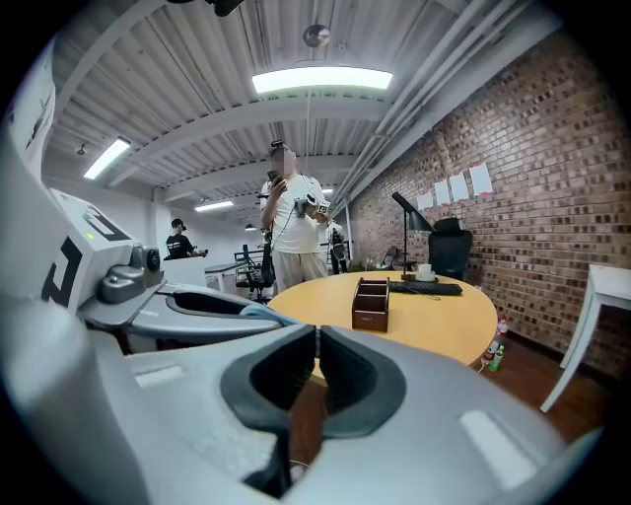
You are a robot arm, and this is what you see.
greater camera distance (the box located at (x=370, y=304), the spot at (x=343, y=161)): The spot at (x=343, y=161)
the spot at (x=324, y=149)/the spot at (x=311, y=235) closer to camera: The spot at (x=311, y=235)
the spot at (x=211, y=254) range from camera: 4.4 m
